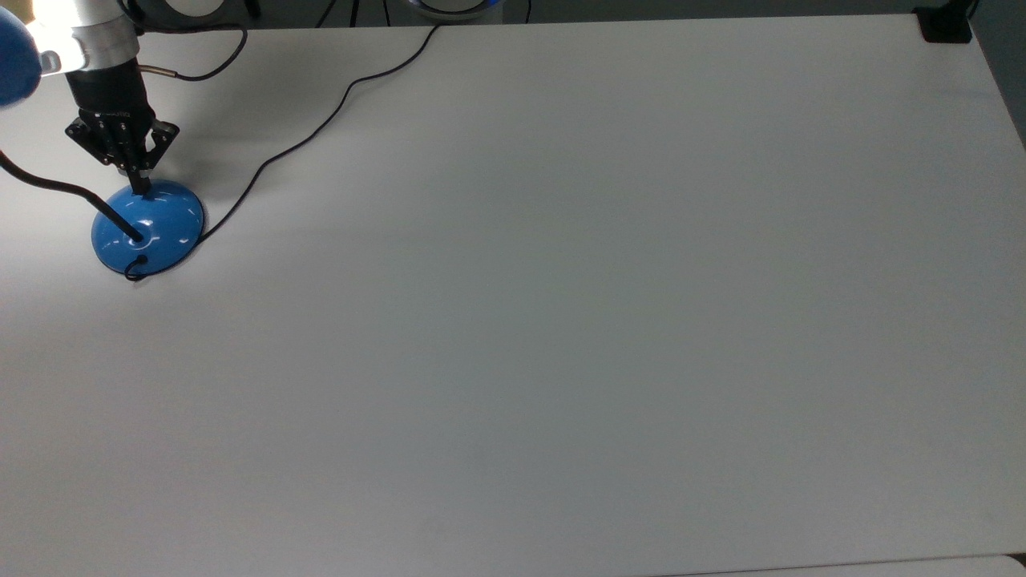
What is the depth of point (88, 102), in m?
0.778
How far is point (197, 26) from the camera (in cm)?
71.4
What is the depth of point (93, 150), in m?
0.850
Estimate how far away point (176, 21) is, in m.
0.694
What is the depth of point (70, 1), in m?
0.702
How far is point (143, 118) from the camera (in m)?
0.818
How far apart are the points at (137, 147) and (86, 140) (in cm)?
5.5
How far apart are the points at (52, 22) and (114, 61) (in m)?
0.061
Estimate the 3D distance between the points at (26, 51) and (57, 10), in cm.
5.2
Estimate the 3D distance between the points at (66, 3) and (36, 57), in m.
0.062
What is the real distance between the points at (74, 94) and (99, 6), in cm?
11.1
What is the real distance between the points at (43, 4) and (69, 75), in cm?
7.9
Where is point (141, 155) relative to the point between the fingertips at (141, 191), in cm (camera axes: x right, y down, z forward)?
1.5, -4.0, -2.9
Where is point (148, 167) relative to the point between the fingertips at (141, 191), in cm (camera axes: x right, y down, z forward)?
3.0, -2.3, -4.2
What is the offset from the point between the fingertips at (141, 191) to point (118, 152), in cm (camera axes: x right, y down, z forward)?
0.1, -3.8, -5.5
